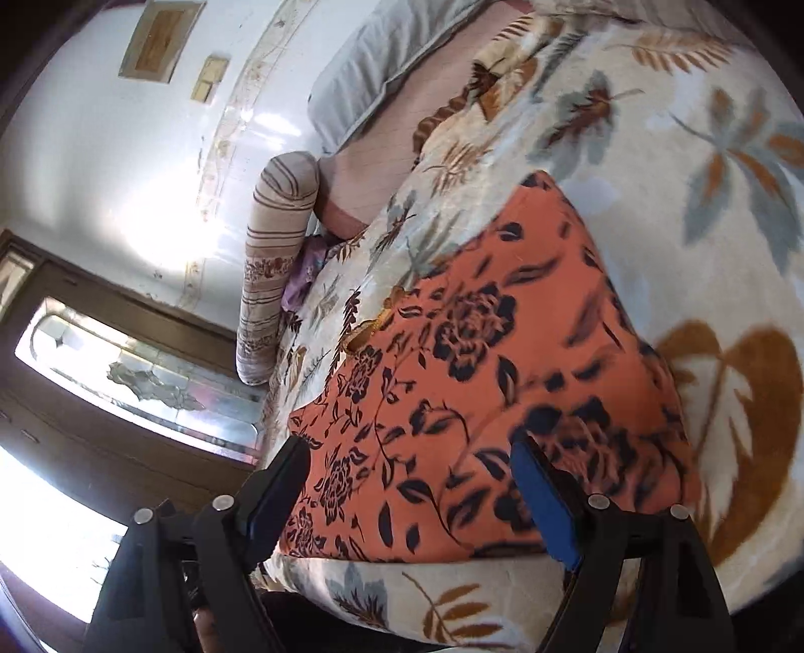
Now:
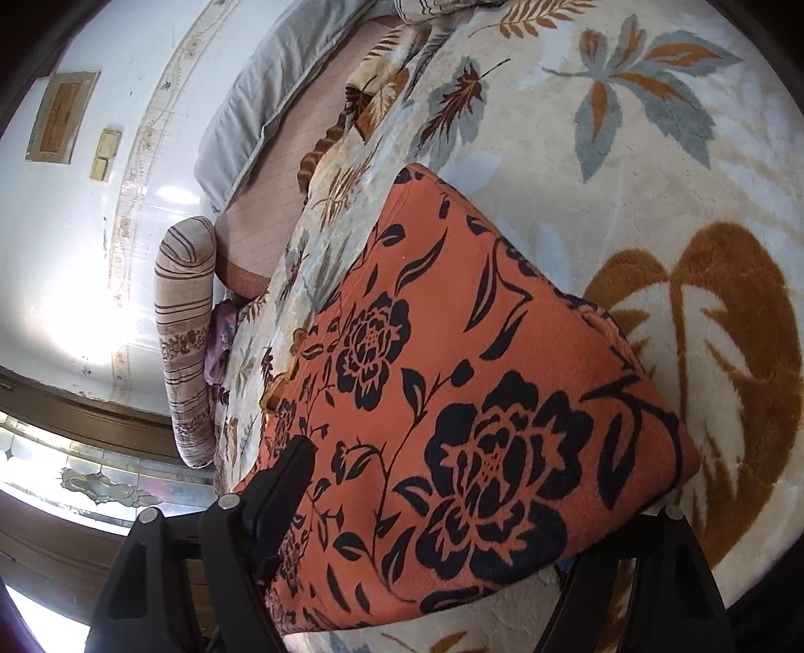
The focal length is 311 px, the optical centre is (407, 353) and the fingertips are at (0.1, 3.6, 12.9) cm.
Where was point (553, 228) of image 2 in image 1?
[647, 277]
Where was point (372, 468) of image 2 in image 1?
[453, 430]
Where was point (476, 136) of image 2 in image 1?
[600, 161]
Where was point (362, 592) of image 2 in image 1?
[416, 531]
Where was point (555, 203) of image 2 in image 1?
[654, 255]
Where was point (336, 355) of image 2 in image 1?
[437, 324]
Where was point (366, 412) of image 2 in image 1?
[457, 382]
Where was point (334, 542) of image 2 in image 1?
[399, 484]
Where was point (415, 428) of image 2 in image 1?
[504, 410]
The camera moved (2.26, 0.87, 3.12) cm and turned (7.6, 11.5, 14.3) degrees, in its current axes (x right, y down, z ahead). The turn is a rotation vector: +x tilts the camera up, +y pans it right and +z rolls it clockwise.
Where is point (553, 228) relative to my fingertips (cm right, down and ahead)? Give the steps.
Same point in image 1: (647, 277)
Lens distortion: too large to triangulate
Depth ≈ 12.7 cm
Right of the camera ≈ 6.9 cm
Down from the camera ≈ -5.9 cm
From the fingertips = (right, down, depth) − fingertips = (6.9, -5.9, 12.7) − (0.1, 3.6, 12.9) = (6.8, -9.5, -0.2) cm
Between the fingers? no
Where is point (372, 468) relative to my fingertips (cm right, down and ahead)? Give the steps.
Same point in image 1: (453, 430)
Lens distortion: too large to triangulate
Depth ≈ 15.1 cm
Right of the camera ≈ -1.8 cm
Down from the camera ≈ 5.9 cm
From the fingertips = (right, down, depth) − fingertips = (-1.8, 5.9, 15.1) − (0.1, 3.6, 12.9) = (-1.9, 2.3, 2.2) cm
Between the fingers? no
